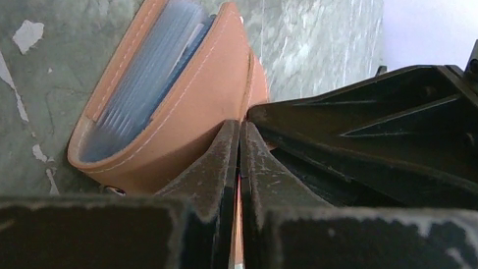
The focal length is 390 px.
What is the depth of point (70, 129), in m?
0.110
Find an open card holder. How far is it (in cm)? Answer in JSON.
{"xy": [175, 108], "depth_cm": 11.5}
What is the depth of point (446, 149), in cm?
13.6
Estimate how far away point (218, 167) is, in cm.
9.5
